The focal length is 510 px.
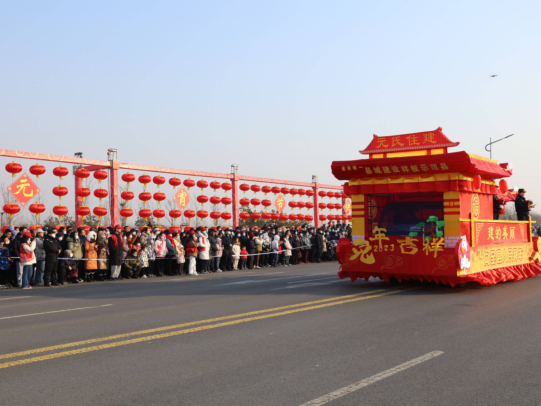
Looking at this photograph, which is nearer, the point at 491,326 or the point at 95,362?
the point at 95,362

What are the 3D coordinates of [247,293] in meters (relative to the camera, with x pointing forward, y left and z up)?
(12.21, 0.54, -2.16)

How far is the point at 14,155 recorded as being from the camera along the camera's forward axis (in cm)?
1828

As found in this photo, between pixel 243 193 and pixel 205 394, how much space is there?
74.2ft

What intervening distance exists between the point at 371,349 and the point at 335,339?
0.72 meters

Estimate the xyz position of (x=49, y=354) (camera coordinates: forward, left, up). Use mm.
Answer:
(6133, 2660, -1831)

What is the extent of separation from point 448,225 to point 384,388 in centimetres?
784

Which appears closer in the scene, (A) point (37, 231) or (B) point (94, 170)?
(A) point (37, 231)

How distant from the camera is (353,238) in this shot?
523 inches

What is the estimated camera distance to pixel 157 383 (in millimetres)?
4985

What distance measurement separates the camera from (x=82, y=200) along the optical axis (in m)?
20.5

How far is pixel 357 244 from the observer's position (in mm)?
13016

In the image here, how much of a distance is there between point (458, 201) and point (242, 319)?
6233 mm

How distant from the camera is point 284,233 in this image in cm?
2602

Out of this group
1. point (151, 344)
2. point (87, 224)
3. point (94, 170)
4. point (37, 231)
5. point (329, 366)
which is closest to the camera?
point (329, 366)

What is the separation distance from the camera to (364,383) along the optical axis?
4963 mm

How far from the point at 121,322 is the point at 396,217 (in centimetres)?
753

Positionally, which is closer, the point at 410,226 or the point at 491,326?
the point at 491,326

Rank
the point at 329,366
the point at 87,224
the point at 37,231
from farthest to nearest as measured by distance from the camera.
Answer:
the point at 87,224 → the point at 37,231 → the point at 329,366

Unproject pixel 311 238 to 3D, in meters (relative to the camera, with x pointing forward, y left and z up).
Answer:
(27.54, -2.20, -1.92)

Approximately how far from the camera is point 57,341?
693cm

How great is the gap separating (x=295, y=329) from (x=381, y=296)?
4150 mm

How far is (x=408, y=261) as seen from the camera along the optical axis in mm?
12136
